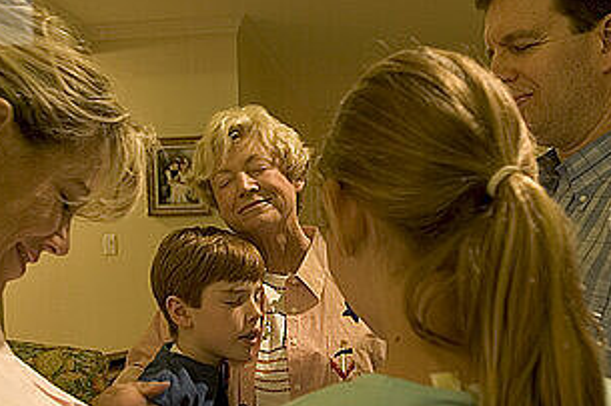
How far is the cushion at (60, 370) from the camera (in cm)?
121.7
